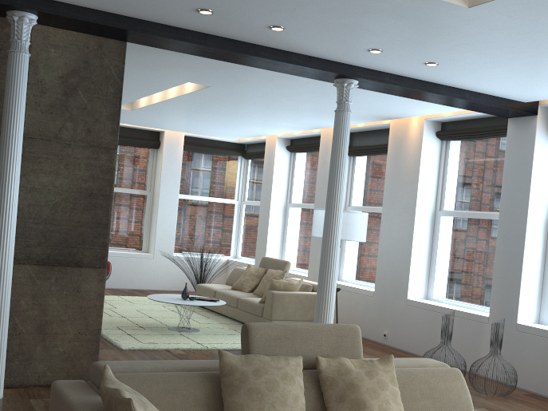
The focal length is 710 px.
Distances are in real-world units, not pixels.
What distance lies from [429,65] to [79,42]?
2977 millimetres

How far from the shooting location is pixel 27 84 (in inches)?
218

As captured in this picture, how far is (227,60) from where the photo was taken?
6.25m

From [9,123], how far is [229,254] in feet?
30.5

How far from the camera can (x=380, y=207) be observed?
10.4 metres

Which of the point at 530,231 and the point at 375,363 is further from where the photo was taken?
the point at 530,231

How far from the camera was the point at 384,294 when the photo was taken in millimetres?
9583

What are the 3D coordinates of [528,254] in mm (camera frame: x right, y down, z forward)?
(2712, 531, 7665)

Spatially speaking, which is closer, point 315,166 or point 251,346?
point 251,346

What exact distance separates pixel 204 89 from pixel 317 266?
3.85 m

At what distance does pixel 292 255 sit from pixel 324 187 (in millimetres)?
1807

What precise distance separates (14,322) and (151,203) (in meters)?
8.01

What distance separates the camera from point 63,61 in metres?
5.66

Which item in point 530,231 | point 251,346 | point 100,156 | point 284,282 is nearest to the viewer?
point 251,346

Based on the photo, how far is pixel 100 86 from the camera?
19.1ft

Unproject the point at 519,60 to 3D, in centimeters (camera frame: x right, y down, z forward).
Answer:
(198, -117, 584)

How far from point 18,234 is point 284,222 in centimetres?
756

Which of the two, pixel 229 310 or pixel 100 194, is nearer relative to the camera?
pixel 100 194

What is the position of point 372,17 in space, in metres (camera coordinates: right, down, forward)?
(0.68, -1.30, 5.01)

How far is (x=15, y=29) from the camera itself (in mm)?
5218

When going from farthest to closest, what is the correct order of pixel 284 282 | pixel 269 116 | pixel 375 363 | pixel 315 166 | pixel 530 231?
pixel 315 166, pixel 269 116, pixel 284 282, pixel 530 231, pixel 375 363

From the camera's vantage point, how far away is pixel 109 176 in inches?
231

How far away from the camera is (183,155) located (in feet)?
45.3
